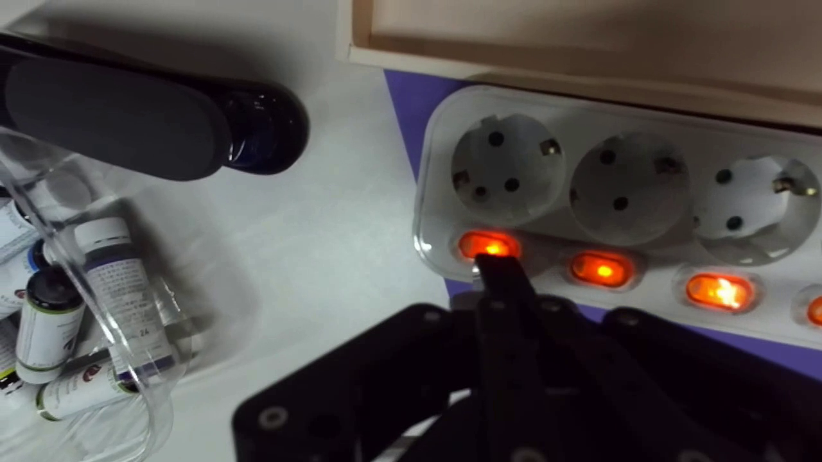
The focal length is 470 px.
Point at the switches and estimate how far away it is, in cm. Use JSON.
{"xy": [603, 269], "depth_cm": 17.3}
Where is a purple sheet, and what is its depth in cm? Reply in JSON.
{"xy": [411, 103], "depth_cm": 20.3}
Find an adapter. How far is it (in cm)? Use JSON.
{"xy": [642, 187], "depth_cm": 17.9}
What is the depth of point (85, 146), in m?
0.167
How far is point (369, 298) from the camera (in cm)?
23.6
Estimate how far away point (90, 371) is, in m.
0.250
